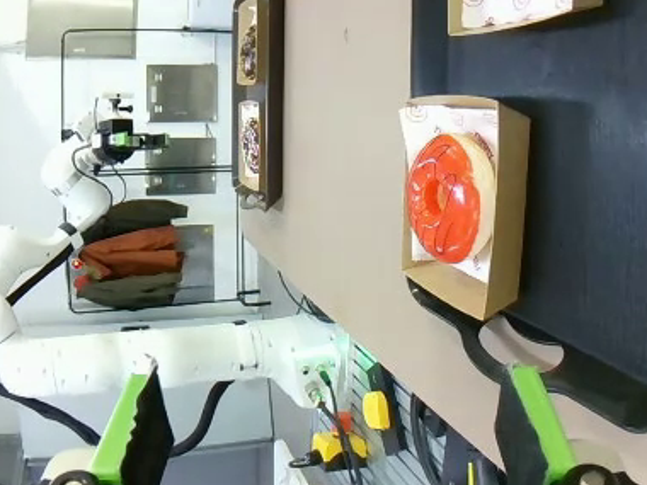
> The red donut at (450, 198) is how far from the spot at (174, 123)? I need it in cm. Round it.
about 407 cm
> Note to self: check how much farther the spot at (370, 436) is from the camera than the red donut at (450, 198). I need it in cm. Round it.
about 61 cm
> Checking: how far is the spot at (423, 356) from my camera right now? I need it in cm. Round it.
about 57 cm
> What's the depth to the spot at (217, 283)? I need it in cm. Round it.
about 452 cm
